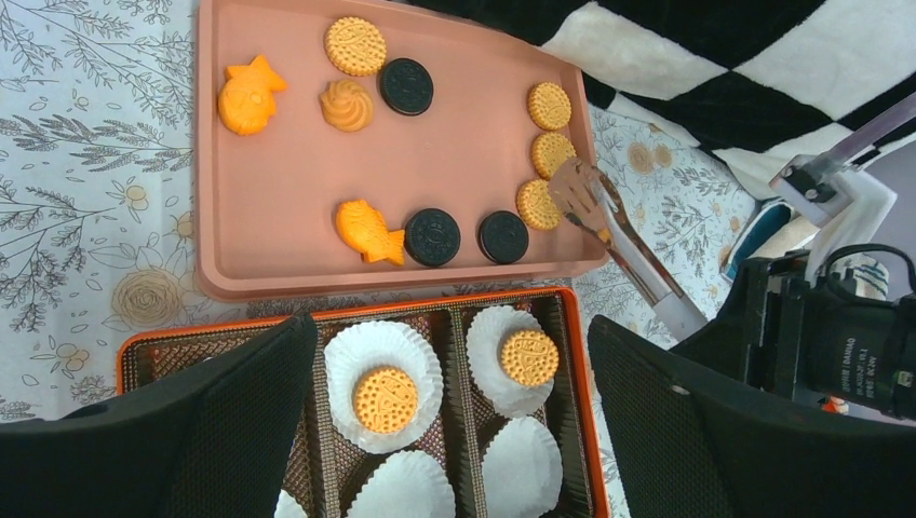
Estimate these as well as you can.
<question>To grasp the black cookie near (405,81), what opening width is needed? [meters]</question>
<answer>0.045 meters</answer>
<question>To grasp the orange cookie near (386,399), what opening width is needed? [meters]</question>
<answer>0.047 meters</answer>
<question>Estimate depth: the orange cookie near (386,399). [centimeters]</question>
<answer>34.7 centimeters</answer>
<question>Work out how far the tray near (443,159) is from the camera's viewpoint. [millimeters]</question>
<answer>399 millimeters</answer>
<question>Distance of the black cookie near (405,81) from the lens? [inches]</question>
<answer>15.0 inches</answer>
